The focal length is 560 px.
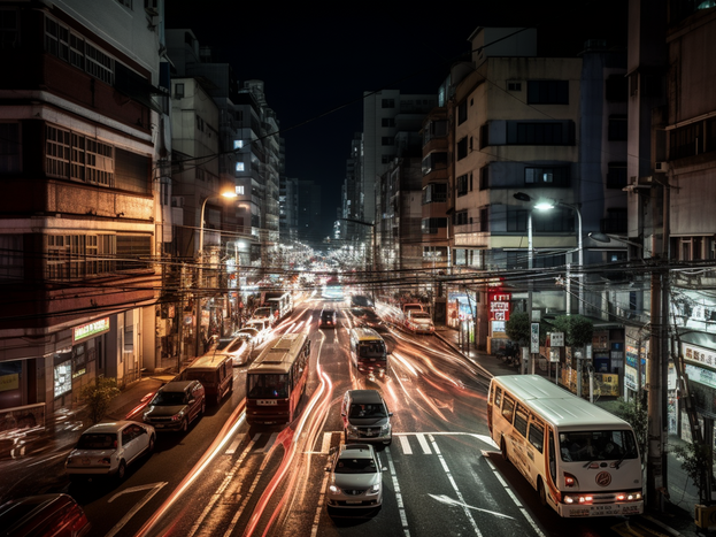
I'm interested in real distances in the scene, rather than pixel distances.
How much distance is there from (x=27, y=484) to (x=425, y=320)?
126 feet

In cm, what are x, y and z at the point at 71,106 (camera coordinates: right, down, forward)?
(-1284, -727, 2474)

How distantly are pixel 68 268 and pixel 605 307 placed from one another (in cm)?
3209

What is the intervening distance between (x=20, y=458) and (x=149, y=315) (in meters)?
16.6

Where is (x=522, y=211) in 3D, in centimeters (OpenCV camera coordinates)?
(1264, -442, 4286)

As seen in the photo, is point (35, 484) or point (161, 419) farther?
point (161, 419)

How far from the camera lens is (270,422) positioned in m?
23.0

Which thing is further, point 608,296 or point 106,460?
point 608,296

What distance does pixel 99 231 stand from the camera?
26880mm

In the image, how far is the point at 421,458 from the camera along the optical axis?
19328 millimetres

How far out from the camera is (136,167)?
103 ft

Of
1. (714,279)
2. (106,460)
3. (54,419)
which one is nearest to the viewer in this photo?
(106,460)

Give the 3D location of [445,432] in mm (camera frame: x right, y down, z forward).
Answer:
(3519, 6626, 22424)

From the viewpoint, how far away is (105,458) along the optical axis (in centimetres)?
1657

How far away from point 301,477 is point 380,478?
3489 millimetres

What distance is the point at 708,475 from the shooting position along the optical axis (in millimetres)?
14041

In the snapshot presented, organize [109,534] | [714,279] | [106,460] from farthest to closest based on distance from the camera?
[714,279] → [106,460] → [109,534]

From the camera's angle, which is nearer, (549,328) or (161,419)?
(161,419)

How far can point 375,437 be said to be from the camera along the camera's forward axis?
66.2 ft

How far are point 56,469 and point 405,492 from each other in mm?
11584

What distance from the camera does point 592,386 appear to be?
2489 cm

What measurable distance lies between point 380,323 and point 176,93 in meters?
29.8

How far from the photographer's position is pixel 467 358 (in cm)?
4014
